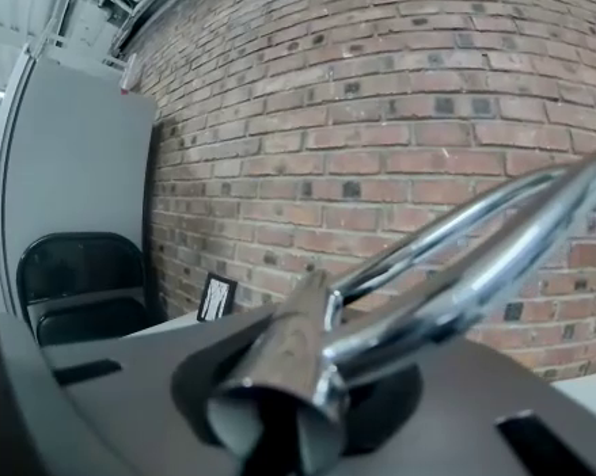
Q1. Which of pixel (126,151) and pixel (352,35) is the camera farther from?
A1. Pixel (126,151).

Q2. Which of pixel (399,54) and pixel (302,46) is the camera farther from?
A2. Pixel (302,46).

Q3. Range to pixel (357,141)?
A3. ~392 mm.

